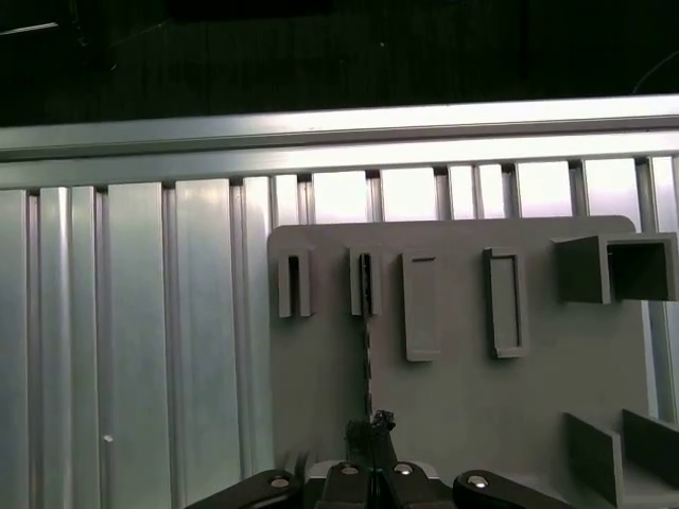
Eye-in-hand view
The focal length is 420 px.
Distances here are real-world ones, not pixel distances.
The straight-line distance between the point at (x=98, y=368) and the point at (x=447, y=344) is 19.6 centimetres.
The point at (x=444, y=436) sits 22.8 centimetres from the camera.
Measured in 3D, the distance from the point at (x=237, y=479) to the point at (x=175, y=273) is 12.1 centimetres.
